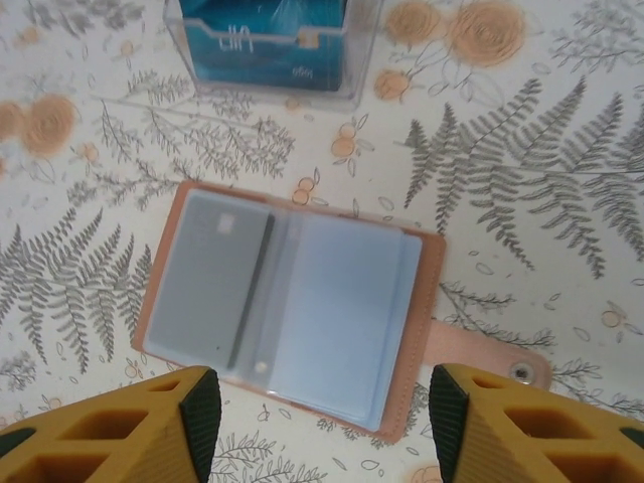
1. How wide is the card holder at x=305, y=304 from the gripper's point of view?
~0.10 meters
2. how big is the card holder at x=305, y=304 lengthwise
~0.16 meters
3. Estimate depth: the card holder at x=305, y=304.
~0.20 meters
